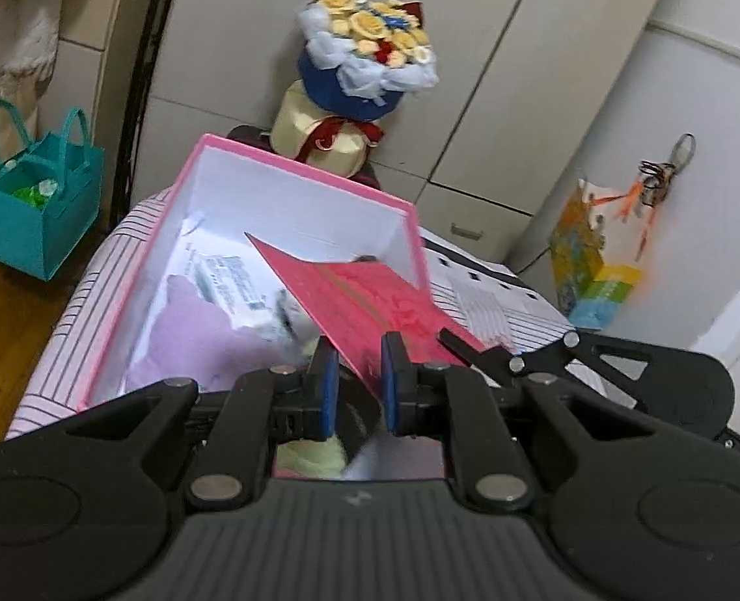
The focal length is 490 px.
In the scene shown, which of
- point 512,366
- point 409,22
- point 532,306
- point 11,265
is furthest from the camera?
point 11,265

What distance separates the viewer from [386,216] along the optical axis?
0.45 meters

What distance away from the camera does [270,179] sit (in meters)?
0.42

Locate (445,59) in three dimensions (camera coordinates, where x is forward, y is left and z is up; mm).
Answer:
(965, -171, 524)

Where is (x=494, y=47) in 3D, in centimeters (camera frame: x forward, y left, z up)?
(95.2, -28.6, 55.6)

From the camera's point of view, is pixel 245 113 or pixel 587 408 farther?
pixel 245 113

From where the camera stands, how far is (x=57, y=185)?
817 millimetres

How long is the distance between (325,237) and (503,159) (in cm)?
84.5

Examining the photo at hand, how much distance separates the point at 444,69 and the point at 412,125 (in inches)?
6.06

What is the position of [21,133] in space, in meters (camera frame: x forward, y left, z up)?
(0.838, 0.788, 0.348)

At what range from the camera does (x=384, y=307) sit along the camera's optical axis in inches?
8.84

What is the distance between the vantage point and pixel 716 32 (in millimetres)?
733

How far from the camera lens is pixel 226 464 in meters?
0.07

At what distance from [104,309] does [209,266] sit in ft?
0.33

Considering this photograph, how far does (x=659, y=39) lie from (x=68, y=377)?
52.29 inches

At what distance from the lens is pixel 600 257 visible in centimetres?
82.6

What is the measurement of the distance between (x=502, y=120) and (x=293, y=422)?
3.700 ft

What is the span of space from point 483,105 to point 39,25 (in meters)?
1.08

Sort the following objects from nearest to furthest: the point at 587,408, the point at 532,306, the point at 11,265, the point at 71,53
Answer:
the point at 587,408 → the point at 532,306 → the point at 11,265 → the point at 71,53

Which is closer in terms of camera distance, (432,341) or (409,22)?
(432,341)

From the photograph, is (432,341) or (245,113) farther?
(245,113)

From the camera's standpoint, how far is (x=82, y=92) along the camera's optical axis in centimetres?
99.3

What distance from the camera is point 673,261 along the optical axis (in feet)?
2.63
